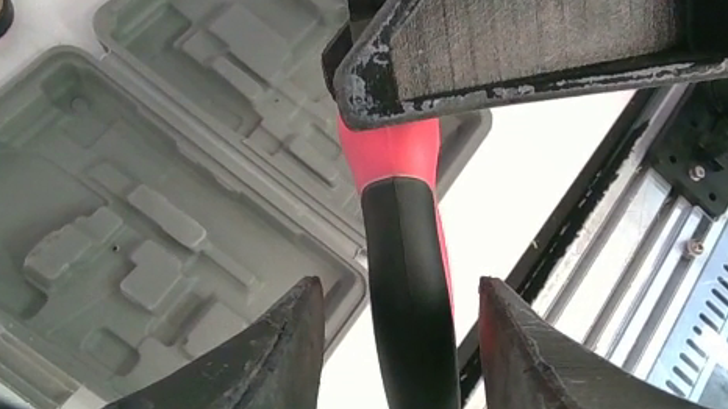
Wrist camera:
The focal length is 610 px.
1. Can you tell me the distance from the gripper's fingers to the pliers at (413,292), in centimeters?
About 2.5 centimeters
